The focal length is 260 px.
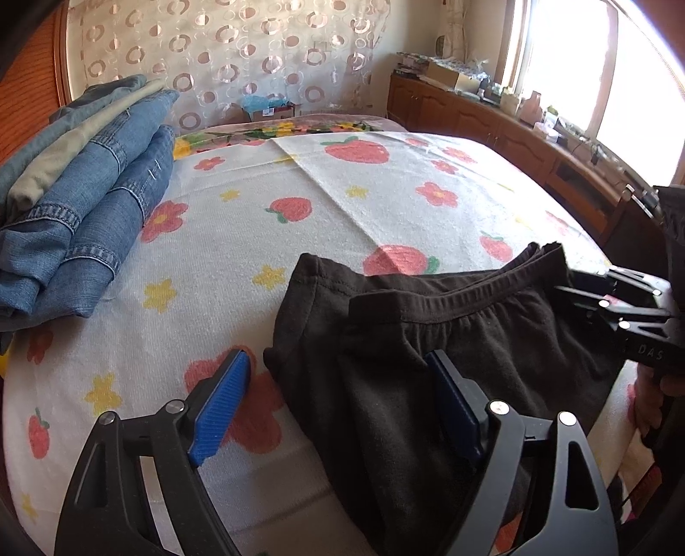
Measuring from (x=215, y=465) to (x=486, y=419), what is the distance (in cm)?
10.8

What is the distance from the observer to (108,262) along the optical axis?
0.12 m

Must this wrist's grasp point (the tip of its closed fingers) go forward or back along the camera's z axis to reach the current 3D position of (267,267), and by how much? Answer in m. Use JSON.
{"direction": "forward", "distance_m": 0.030}

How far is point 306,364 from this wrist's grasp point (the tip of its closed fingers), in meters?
0.02

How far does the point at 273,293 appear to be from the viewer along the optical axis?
0.15m

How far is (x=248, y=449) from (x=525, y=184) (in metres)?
0.43

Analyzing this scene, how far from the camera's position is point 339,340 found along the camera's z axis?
0.393 feet

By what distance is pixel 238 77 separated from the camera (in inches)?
51.79

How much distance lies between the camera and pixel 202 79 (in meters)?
1.21

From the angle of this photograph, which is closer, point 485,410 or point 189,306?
point 485,410

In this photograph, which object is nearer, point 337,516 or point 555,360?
point 337,516

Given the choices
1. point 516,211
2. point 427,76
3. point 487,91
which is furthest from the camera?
point 427,76

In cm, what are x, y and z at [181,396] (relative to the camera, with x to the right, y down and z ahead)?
(-7.5, 5.3, 10.6)

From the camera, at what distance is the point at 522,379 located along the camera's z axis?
111 millimetres

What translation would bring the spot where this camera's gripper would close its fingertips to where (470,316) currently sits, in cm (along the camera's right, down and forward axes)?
(7.4, -1.9, 0.0)

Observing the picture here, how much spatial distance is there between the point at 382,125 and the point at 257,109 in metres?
0.89

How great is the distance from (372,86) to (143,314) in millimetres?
2269

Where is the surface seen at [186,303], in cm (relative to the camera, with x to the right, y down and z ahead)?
(-8.8, 0.9, 13.9)

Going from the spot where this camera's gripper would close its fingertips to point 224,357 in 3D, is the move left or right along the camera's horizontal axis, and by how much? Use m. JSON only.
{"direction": "left", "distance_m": 0.056}

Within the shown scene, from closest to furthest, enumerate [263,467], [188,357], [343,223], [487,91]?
1. [263,467]
2. [188,357]
3. [343,223]
4. [487,91]

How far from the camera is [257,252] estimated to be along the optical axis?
16.9 cm

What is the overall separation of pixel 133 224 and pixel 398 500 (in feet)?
0.77

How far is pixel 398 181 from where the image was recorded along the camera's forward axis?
0.781ft

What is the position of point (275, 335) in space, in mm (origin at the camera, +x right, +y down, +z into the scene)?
(-29, 22, 122)

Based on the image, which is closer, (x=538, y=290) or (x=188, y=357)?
(x=188, y=357)

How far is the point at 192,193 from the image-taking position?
21.2cm

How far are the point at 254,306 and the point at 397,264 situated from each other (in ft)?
0.31
